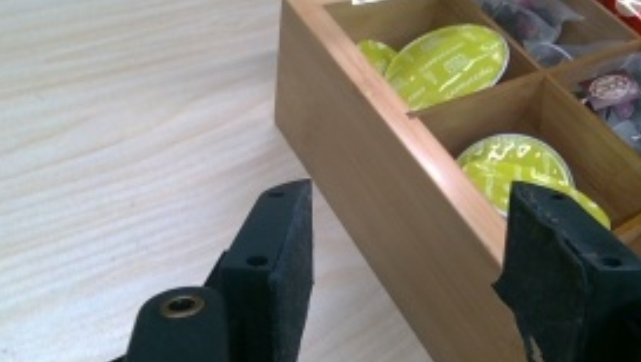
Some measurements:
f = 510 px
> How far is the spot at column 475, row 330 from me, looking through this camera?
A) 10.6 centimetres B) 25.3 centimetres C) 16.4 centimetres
C) 16.4 centimetres
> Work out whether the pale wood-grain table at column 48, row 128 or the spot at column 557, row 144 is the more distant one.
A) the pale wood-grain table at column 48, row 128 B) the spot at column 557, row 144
A) the pale wood-grain table at column 48, row 128
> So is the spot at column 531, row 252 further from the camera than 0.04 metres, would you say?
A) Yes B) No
A) Yes
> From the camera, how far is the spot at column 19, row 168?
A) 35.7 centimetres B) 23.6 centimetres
B) 23.6 centimetres
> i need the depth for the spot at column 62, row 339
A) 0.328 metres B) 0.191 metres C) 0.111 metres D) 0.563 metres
B) 0.191 metres
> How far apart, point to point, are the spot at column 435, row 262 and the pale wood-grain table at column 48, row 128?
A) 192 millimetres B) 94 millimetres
A) 192 millimetres
